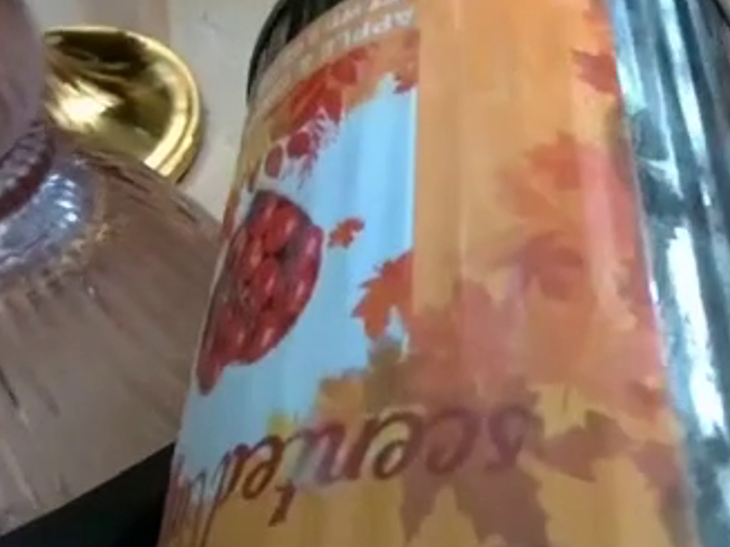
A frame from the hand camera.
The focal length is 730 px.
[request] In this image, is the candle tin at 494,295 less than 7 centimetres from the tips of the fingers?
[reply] Yes
